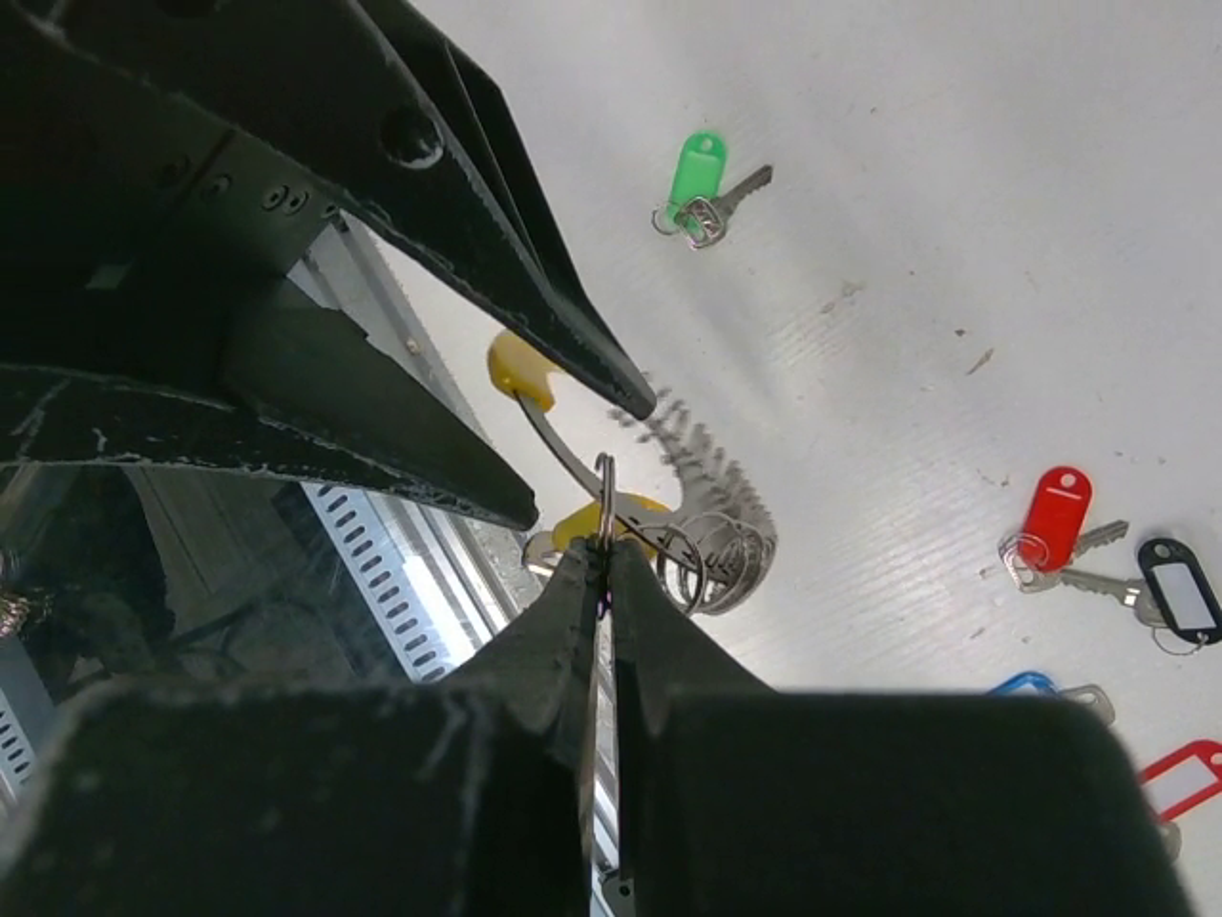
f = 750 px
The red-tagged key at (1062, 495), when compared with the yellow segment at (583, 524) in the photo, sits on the right.
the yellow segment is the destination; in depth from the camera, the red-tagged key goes closer
